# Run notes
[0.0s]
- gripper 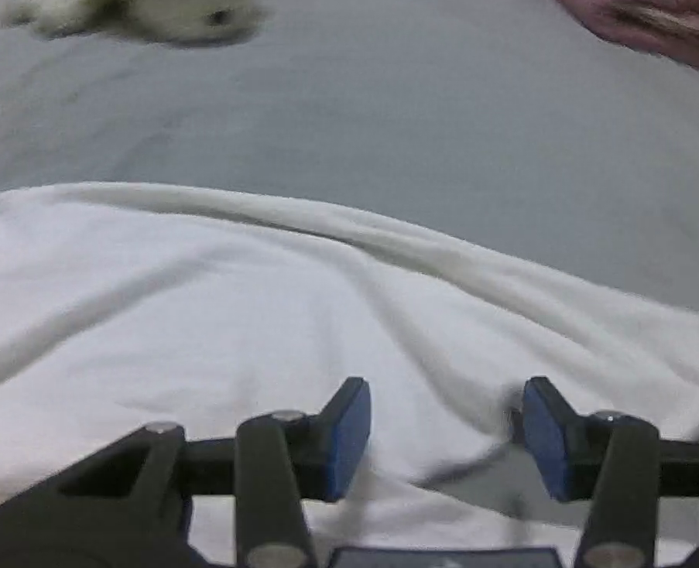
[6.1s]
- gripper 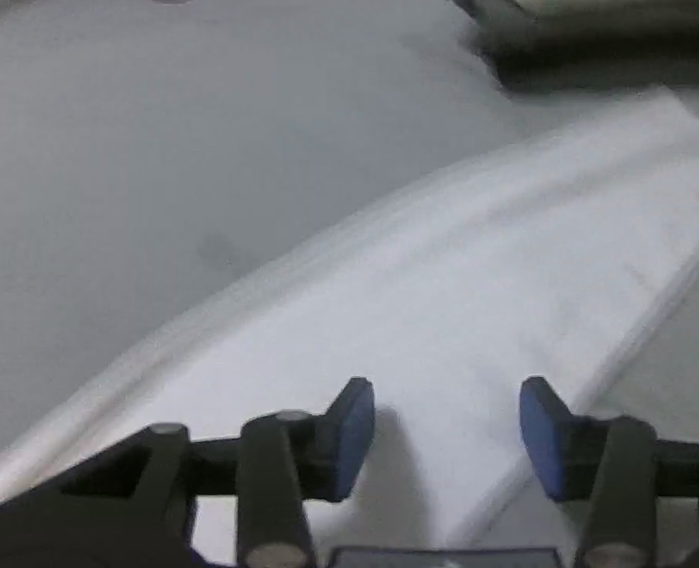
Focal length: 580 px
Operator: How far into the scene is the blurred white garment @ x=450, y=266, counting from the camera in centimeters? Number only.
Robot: 20.6
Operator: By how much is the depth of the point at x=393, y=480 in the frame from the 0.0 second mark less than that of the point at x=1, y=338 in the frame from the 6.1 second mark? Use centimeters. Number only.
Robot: 5.8
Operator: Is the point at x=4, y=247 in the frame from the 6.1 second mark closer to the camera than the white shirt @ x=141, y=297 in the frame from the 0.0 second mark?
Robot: Nope
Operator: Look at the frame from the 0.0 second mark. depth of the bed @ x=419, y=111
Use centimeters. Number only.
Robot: 39.9
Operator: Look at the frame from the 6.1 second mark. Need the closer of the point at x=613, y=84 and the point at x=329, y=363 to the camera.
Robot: point at x=329, y=363
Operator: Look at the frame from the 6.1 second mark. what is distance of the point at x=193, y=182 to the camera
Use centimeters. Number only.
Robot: 28.6
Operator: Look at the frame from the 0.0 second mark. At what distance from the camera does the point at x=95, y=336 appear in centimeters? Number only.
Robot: 19.9
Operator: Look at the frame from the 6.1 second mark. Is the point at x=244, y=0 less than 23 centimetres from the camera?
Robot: Nope
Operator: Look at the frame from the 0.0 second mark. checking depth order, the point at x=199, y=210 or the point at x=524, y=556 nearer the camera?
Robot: point at x=524, y=556
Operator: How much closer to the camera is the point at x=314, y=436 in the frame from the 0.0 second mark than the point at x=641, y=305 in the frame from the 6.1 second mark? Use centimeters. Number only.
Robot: 6.7
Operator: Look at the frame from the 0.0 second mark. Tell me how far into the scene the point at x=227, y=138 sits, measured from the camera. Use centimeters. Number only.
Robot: 32.5
